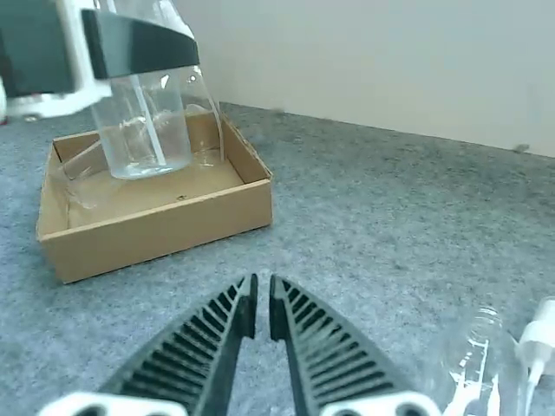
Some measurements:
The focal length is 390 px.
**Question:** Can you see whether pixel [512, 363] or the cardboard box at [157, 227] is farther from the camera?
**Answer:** the cardboard box at [157, 227]

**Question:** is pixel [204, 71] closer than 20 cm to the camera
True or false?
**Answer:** false

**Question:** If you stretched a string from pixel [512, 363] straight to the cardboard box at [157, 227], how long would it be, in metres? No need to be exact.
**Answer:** 0.22 m

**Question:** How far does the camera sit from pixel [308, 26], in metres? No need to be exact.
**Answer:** 0.42 m

